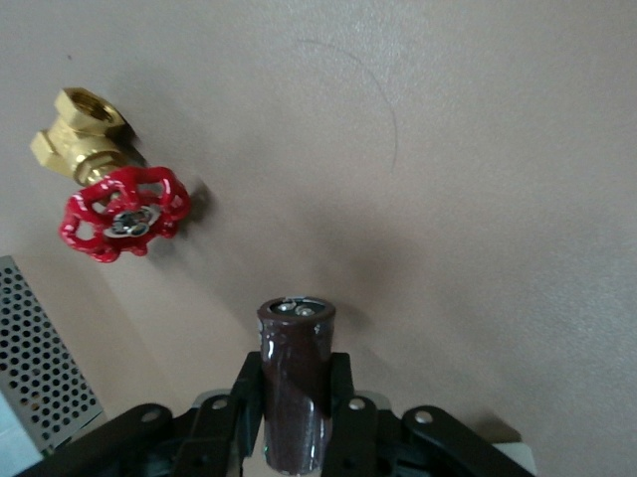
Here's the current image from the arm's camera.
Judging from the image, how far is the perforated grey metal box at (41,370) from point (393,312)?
About 19.4 cm, straight-line.

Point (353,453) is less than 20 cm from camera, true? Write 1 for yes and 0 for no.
1

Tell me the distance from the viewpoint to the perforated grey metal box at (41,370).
The perforated grey metal box at (41,370) sits about 21.0 cm away.

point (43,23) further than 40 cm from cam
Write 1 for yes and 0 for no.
0

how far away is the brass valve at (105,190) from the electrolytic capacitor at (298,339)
Close to 8.9 cm.

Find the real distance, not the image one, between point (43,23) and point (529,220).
My estimate is 23.5 cm.

